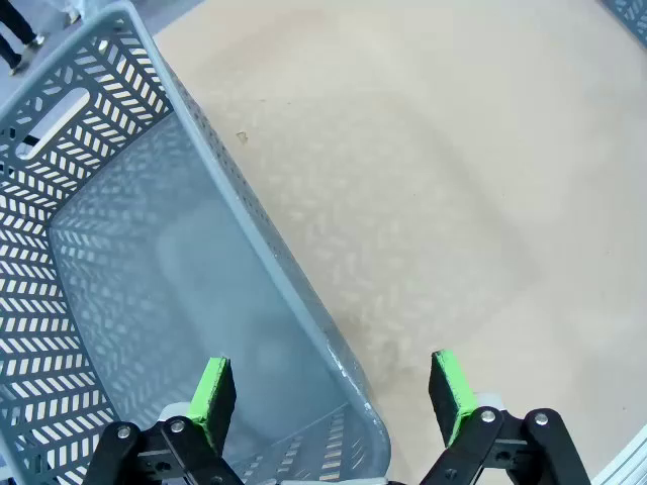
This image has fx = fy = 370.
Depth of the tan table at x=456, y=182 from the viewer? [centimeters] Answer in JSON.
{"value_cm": 25.2}
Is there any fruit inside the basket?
No, it looks empty.
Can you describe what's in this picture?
A gripper with two black fingers is held over a grey-blue plastic basket with slotted sides, which sits on a tan surface.
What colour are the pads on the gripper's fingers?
The pads are bright green.
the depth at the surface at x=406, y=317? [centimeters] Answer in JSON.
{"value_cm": 24.1}
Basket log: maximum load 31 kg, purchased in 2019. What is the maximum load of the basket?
31 kg
